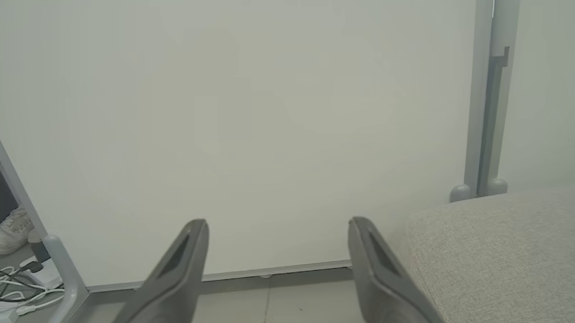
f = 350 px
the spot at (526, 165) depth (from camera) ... 72.6 centimetres
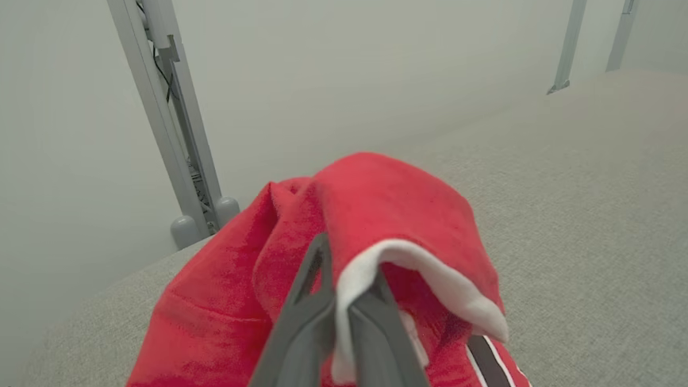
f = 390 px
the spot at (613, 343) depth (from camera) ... 22.4 centimetres
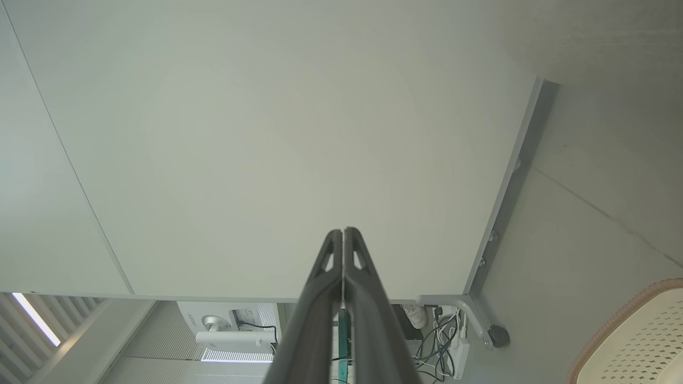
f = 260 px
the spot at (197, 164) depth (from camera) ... 67.6 centimetres
